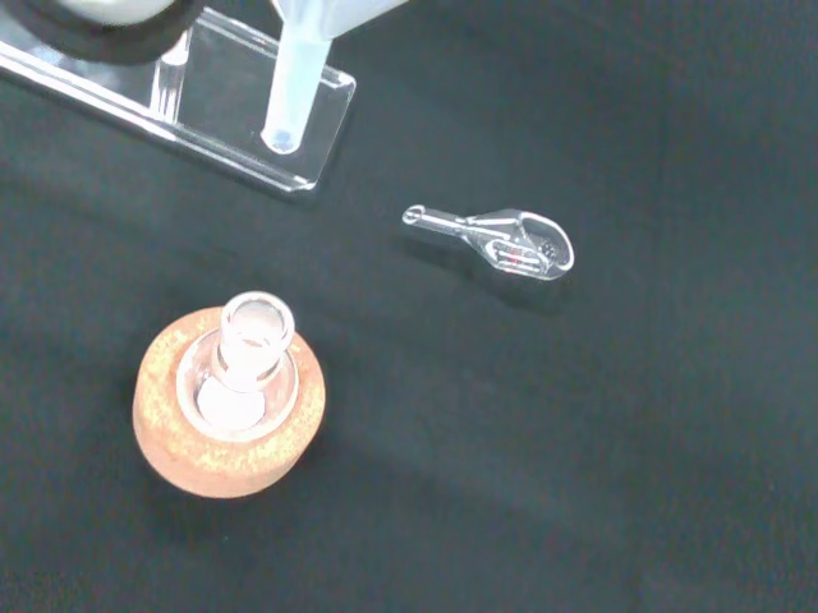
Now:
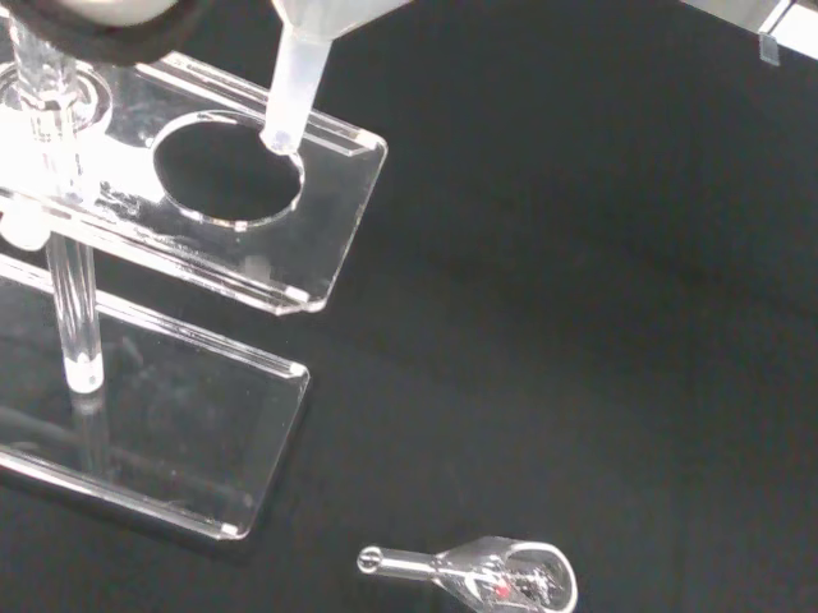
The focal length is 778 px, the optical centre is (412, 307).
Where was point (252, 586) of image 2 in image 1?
[318, 225]
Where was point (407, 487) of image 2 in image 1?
[437, 178]
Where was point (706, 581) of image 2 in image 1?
[671, 275]
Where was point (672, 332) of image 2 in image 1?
[649, 102]
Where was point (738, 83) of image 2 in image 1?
out of view
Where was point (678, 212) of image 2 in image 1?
[654, 14]
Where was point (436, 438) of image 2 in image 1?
[459, 148]
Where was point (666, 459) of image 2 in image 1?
[642, 189]
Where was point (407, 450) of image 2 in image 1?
[435, 152]
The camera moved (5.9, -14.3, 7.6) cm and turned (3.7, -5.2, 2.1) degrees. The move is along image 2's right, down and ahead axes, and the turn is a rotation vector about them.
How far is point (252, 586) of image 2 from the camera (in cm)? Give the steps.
Match in image 1: (318, 225)
Lens distortion: small
Without the rotation = (318, 225) rotated by (-3.7, 5.2, -2.1) degrees = (387, 278)
Shift in y = 278 - 586 = -308 px
Pixels from centre = 278 - 307 = -29 px
Depth = (focal length * move down - pixels from centre * move ahead) / shift = (778 * (-14.3) - (-29) * 7.6) / (-308) = (-11125.4 - (-220.4)) / (-308) = -10905 / (-308) = 35.4 cm
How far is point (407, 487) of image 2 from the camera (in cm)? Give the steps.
Match in image 1: (437, 178)
Lens distortion: small
Without the rotation = (437, 178) rotated by (-3.7, 5.2, -2.1) degrees = (504, 226)
Shift in y = 226 - 487 = -261 px
Pixels from centre = 226 - 307 = -81 px
Depth = (focal length * move down - pixels from centre * move ahead) / shift = (778 * (-14.3) - (-81) * 7.6) / (-261) = (-11125.4 - (-615.6)) / (-261) = -10509.8 / (-261) = 40.3 cm
